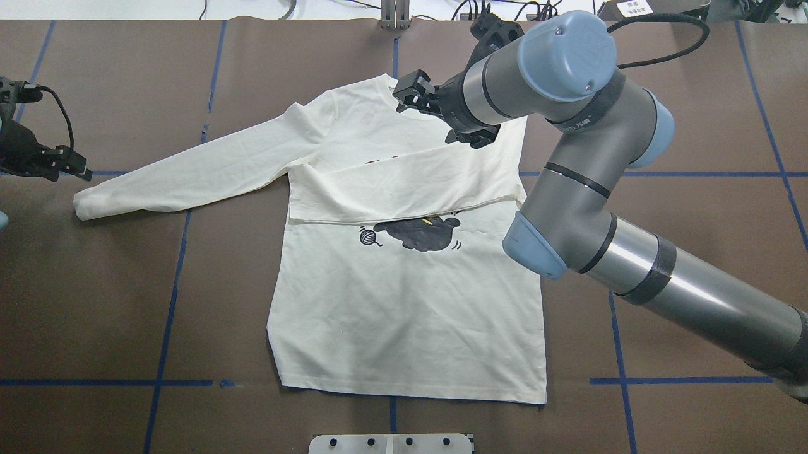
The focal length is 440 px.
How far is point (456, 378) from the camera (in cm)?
75.6
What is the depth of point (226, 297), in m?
0.803
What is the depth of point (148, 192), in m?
0.878
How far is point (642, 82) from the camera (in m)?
0.982
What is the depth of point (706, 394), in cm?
75.9
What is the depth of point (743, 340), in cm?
45.3
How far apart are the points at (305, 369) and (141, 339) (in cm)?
29.8
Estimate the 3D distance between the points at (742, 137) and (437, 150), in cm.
65.1
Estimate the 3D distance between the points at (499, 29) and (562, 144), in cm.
16.9
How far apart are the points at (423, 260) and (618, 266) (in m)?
0.418
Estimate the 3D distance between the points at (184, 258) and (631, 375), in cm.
83.2
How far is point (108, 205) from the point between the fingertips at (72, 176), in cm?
9.2
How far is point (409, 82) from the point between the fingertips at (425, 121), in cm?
10.6
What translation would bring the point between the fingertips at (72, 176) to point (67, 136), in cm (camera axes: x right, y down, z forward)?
-6.9, -9.3, 7.6
